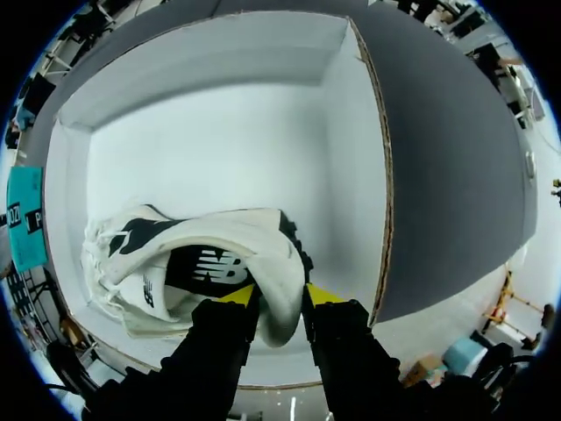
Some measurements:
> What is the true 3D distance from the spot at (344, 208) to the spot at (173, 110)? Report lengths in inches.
8.8 in
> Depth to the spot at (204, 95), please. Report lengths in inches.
6.7 in
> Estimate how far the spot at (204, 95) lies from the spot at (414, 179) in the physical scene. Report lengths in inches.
11.0 in
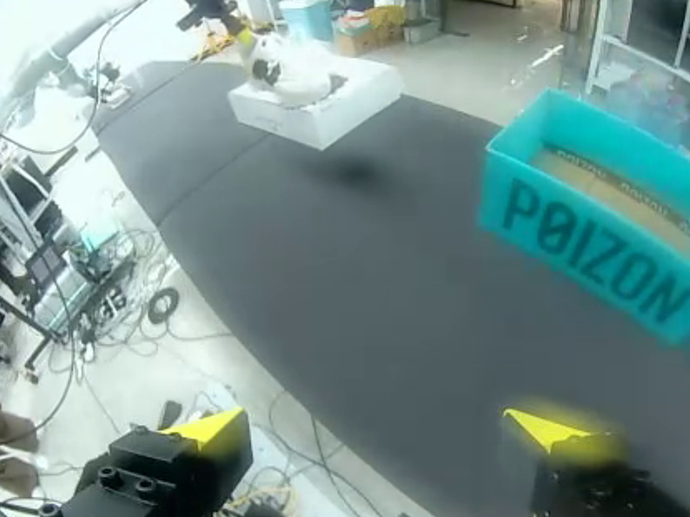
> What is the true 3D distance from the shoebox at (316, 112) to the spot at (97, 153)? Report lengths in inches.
155.4 in
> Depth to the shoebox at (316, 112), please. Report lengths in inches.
27.6 in
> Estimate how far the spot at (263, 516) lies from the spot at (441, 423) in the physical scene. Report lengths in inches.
33.6 in
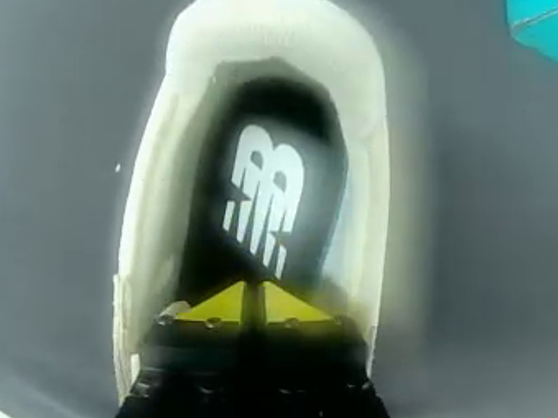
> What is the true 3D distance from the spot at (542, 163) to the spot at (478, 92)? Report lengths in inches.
2.7 in
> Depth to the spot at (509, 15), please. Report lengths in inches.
6.1 in
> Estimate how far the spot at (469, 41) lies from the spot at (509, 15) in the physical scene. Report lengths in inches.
1.6 in
